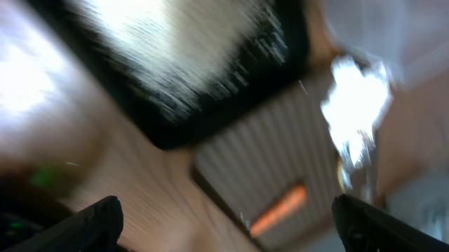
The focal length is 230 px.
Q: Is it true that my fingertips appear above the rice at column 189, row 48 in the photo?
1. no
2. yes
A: 1
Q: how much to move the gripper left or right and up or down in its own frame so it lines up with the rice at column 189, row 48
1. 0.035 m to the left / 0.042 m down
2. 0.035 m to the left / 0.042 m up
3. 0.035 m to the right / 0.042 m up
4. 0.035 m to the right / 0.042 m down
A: 2
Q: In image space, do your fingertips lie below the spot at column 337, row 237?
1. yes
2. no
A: 2
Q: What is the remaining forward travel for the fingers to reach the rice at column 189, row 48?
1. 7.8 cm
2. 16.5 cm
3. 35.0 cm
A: 2
